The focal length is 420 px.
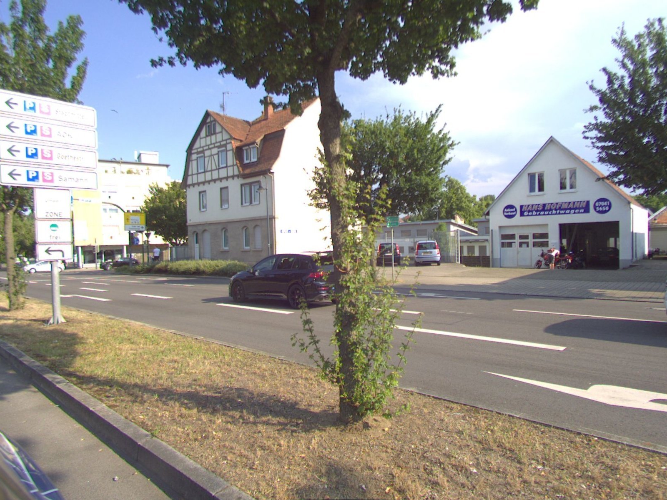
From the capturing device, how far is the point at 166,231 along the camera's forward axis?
40.5 meters

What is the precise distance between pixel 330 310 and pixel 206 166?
2532 cm

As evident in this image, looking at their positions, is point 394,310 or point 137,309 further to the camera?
point 137,309

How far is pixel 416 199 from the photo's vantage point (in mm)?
16894

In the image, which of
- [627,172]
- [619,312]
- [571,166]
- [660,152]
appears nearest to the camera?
[619,312]

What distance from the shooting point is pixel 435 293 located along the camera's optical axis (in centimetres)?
1400

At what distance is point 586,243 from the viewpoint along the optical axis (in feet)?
102

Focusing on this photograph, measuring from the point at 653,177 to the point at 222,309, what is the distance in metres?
12.6

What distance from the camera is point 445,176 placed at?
61.3 ft

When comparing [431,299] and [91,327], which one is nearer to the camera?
[91,327]

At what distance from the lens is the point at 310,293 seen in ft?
33.9

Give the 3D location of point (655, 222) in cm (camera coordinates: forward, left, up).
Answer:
(3328, -2632, 222)

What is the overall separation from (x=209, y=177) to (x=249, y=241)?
6.60 m

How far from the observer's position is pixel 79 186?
343 inches

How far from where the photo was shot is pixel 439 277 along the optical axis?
19843 mm

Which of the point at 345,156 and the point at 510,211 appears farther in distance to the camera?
the point at 510,211

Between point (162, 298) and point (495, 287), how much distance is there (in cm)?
1176

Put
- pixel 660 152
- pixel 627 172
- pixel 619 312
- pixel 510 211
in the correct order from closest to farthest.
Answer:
pixel 619 312 → pixel 660 152 → pixel 627 172 → pixel 510 211

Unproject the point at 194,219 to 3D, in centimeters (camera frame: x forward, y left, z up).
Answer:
(3392, 1123, 242)

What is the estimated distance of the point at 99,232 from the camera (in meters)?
58.7

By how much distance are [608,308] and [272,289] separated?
27.7ft

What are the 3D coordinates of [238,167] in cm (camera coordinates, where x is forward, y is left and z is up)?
(2942, 666, 567)

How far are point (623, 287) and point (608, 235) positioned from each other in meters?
22.8
